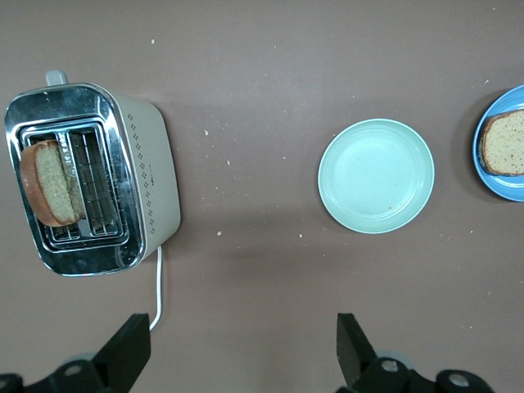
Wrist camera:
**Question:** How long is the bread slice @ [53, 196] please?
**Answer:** 9.9 centimetres.

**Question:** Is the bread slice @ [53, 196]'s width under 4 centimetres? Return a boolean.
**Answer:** False

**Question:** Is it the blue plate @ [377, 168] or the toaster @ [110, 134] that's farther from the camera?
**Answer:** The blue plate.

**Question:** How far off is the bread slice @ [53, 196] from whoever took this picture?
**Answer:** 37.3 centimetres.

